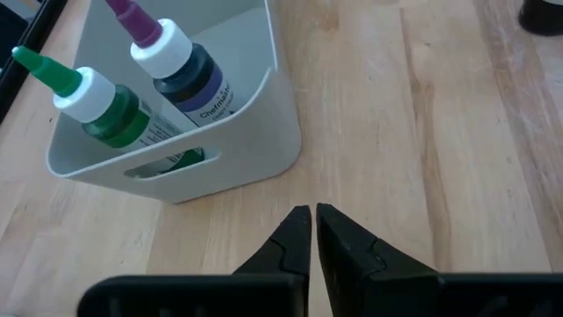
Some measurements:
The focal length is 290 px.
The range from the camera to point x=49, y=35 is 17.1 inches.
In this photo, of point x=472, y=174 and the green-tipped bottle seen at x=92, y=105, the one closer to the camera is the green-tipped bottle seen at x=92, y=105.
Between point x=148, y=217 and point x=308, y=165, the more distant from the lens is point x=148, y=217.
